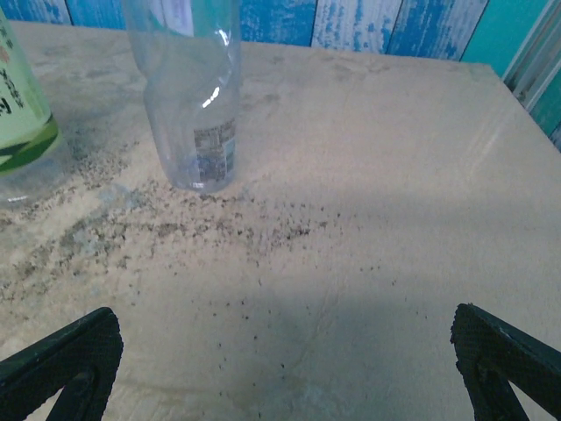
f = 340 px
the bottle located at x=186, y=44 lateral offset from jaws (inches; use signs: + is right) = -2
vertical TCP jog to the bottle located at x=186, y=44 in wrist frame (inches; count up as positive) = +3
